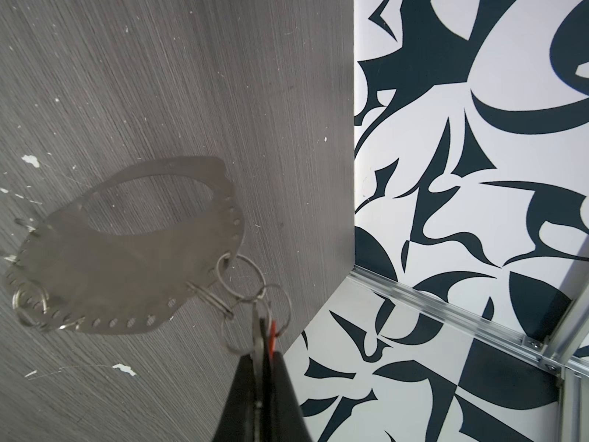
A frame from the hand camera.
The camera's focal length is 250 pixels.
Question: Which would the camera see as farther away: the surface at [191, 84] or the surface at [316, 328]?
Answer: surface at [316, 328]

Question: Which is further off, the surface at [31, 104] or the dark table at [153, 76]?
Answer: dark table at [153, 76]

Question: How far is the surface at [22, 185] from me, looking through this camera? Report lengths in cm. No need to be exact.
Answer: 17

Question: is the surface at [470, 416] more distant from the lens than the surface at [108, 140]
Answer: Yes.

